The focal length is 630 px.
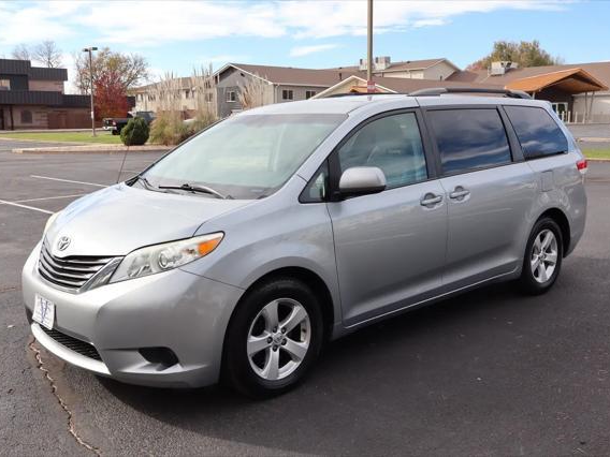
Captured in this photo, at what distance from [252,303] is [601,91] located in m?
77.3

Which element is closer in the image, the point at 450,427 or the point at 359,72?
the point at 450,427

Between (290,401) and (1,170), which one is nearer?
(290,401)

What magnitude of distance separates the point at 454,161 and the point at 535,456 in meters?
2.37

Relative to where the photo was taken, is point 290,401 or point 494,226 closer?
point 290,401

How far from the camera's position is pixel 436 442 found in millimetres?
3237

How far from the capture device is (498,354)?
4.42 metres

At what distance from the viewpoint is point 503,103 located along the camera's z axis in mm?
5518

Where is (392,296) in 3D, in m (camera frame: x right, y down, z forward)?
(0.60, 0.47, 4.34)

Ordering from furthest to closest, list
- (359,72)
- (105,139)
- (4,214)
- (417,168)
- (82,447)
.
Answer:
(359,72) → (105,139) → (4,214) → (417,168) → (82,447)

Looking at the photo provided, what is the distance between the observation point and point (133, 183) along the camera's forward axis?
4.67 m

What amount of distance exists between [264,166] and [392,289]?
1.20 metres

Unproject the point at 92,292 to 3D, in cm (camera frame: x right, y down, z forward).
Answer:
(-112, 34, 334)

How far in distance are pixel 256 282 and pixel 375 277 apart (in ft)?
3.21

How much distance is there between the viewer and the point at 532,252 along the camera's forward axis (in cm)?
559

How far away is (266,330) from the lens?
367cm

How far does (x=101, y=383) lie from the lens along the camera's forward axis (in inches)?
154

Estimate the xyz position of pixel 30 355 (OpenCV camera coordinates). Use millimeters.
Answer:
(-1892, 878, 4348)

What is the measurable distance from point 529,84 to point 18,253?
213ft

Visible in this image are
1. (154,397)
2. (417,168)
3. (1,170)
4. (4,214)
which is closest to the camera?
(154,397)

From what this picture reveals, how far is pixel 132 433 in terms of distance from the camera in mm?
3313

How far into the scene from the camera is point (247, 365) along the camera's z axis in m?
3.54

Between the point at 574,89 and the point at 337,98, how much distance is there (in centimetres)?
7066
